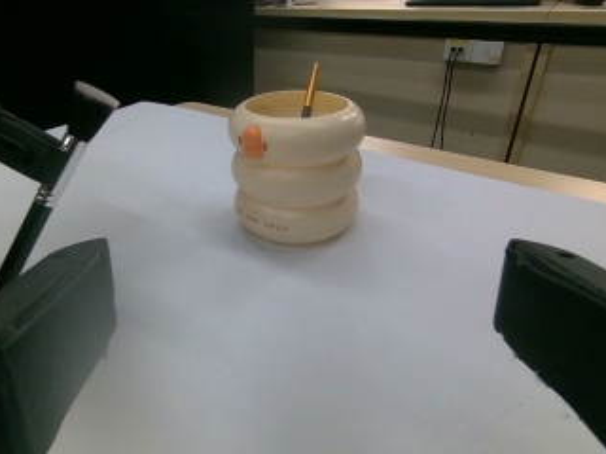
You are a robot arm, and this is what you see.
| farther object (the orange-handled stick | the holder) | The orange-handled stick. |
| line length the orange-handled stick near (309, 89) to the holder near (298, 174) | 90 millimeters. |
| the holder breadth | 97 millimeters. |
